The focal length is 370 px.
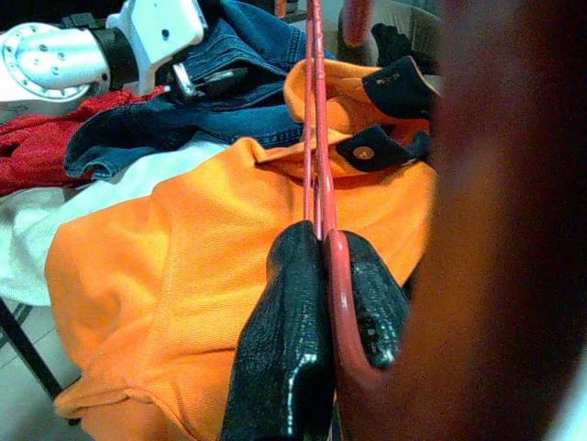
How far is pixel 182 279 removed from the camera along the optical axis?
0.209 m

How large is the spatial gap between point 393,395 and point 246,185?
200mm

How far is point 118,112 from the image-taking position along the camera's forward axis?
360 millimetres

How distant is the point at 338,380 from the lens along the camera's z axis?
61 millimetres

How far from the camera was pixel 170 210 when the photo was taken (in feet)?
0.770

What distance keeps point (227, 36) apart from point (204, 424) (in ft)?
1.131

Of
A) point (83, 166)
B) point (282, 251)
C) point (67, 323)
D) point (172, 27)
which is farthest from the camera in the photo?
point (83, 166)

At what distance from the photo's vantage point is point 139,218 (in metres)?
0.238

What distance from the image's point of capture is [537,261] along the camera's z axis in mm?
52

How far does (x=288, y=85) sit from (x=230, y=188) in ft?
0.369

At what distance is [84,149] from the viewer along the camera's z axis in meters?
0.362

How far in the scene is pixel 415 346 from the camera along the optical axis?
0.063 meters

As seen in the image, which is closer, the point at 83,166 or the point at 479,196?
the point at 479,196

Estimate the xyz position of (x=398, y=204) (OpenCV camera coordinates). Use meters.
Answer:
(0.076, -0.009, 0.256)

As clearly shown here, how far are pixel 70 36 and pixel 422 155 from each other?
10.82 inches

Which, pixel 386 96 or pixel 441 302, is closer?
pixel 441 302

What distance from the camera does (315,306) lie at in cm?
6.5

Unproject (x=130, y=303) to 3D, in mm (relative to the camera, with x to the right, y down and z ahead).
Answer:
(-87, 47, 204)

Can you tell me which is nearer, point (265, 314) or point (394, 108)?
point (265, 314)

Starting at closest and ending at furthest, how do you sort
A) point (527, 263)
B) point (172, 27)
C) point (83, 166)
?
point (527, 263) < point (172, 27) < point (83, 166)

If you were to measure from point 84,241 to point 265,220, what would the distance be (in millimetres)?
115

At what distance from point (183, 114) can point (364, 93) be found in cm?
17.7

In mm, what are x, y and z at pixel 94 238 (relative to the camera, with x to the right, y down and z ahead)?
(-123, 13, 235)
